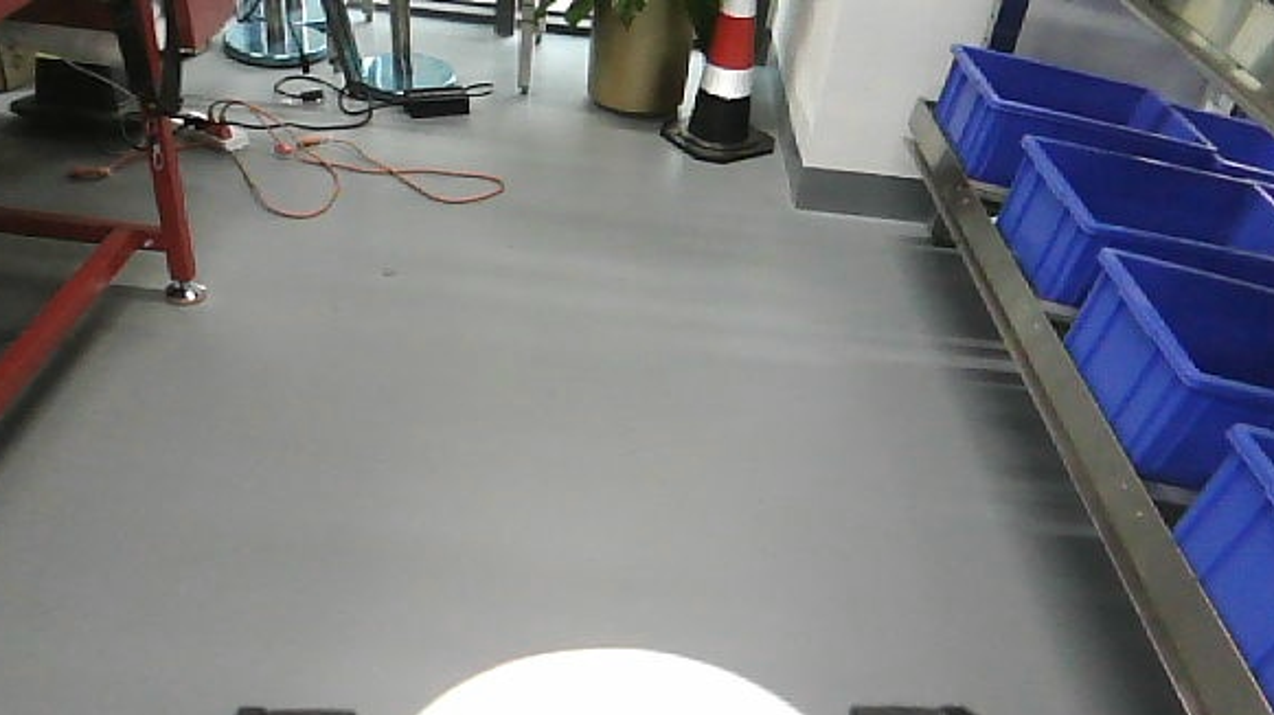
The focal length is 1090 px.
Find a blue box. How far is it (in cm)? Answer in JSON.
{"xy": [1011, 108], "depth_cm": 210.0}
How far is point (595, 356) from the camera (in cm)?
219.7
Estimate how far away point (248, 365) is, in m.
2.062
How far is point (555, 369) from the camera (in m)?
2.145
